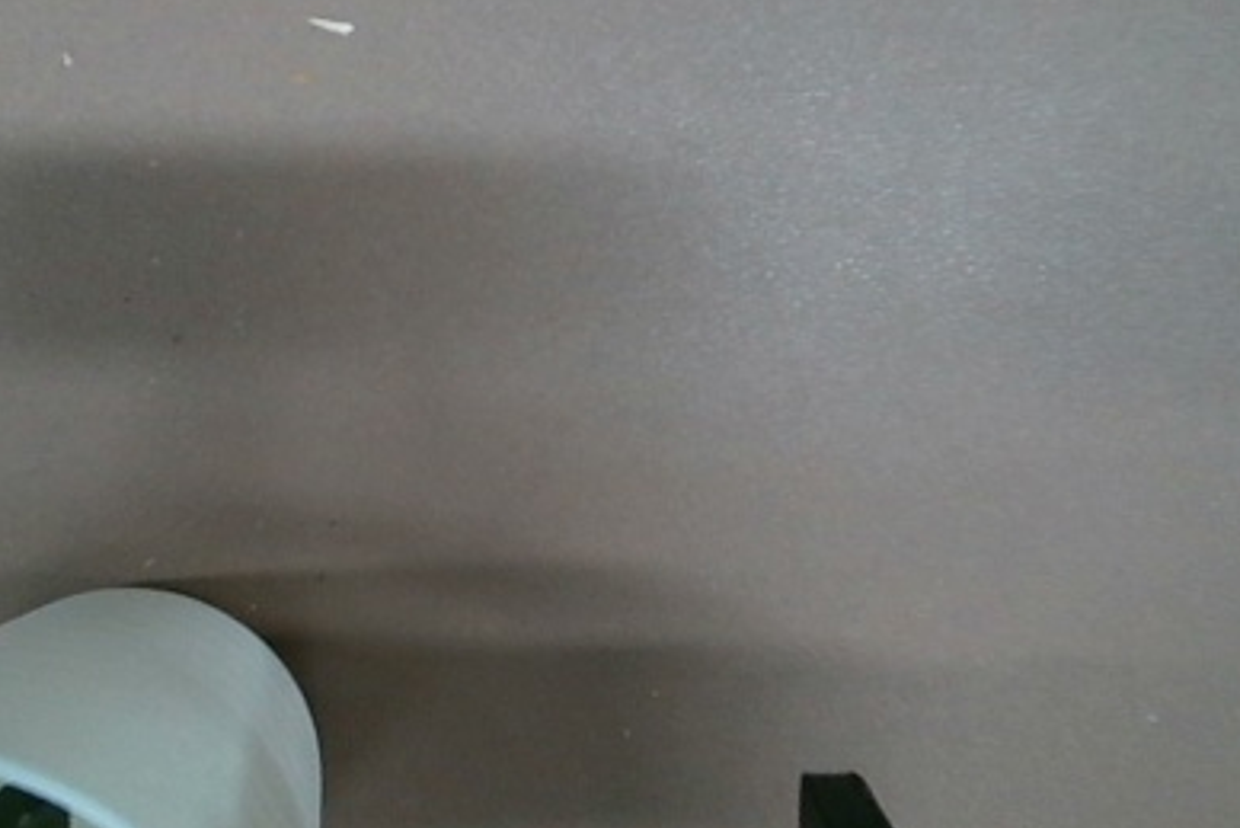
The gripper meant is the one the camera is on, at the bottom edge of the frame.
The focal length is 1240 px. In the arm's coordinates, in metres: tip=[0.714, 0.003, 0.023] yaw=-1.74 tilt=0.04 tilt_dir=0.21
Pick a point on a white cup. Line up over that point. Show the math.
White cup: at (135, 708)
Where the gripper would land: (446, 718)
Gap right in the picture: about -0.030 m
Gap up in the picture: about 0.023 m
Picture right, in the arm's axes = (cos(yaw), sin(yaw)) = (cos(-1.74), sin(-1.74)) = (-0.168, -0.986)
Picture up, in the arm's axes = (-sin(yaw), cos(yaw)) = (0.986, -0.168)
Move = gap right * picture right + gap up * picture up = -0.030 * (-0.168, -0.986) + 0.023 * (0.986, -0.168) = (0.028, 0.026) m
Goal = tip + move = (0.714, 0.003) + (0.028, 0.026) = (0.742, 0.029) m
Distance to move = sqrt(0.028^2 + 0.026^2) = 0.038 m
Lined up before moving (within 0.02 m)? 0.038 >= 0.02, so no
